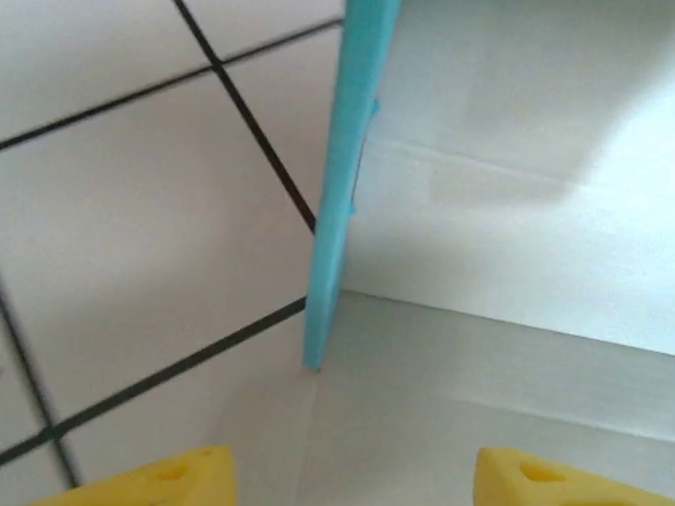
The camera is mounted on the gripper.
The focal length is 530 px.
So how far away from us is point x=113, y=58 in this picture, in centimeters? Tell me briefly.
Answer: Point x=113, y=58 is at a depth of 20.5 centimeters.
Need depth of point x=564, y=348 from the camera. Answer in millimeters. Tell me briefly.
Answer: The range from the camera to point x=564, y=348 is 177 millimeters.
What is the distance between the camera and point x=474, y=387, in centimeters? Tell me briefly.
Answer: In this image, the depth of point x=474, y=387 is roughly 16.9 centimeters.
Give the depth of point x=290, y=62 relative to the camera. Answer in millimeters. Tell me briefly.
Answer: Seen from the camera, point x=290, y=62 lies at a depth of 212 millimeters.
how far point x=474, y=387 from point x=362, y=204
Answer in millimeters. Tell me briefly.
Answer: The distance of point x=474, y=387 from point x=362, y=204 is about 75 millimeters.
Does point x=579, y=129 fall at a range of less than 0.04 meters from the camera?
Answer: No
